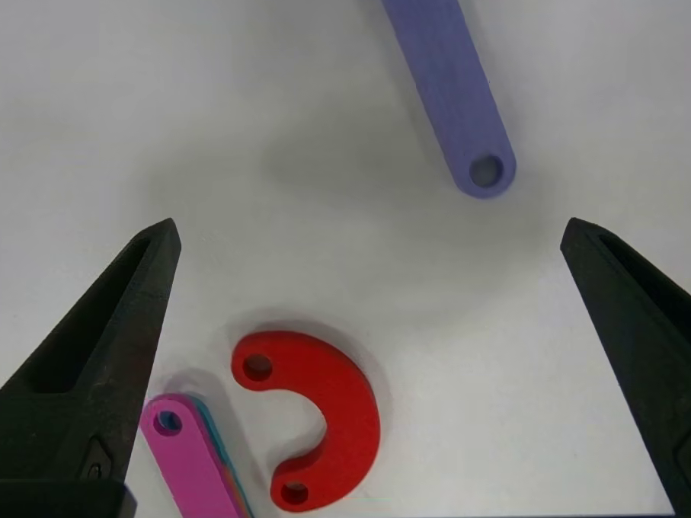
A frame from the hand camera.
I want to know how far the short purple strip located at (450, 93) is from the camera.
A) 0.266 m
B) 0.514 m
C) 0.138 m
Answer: C)
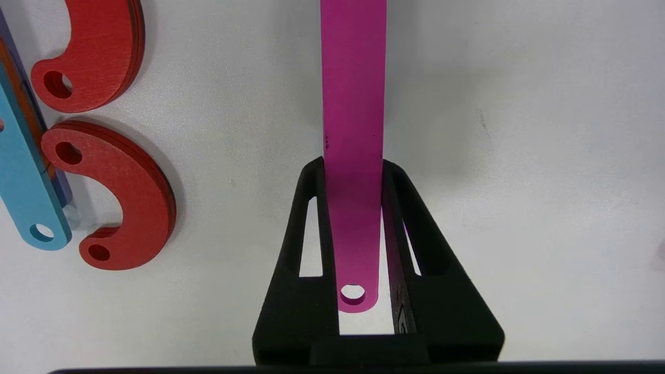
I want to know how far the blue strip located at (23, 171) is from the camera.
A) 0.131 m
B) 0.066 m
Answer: A)
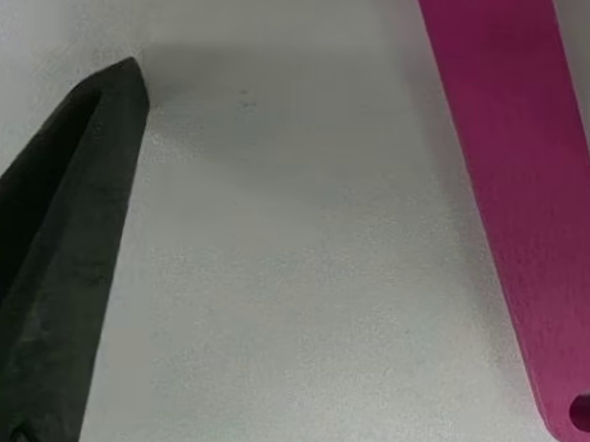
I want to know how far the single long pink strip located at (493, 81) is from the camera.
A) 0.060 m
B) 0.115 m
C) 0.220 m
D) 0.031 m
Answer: B)
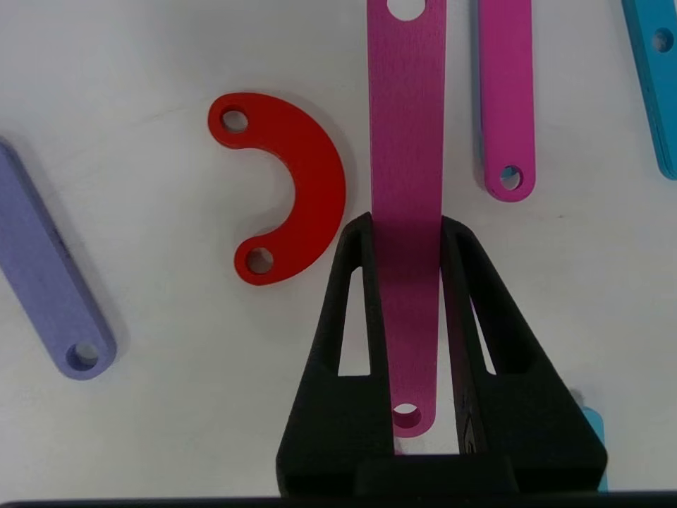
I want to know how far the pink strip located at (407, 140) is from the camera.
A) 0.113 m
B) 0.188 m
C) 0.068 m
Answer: A)
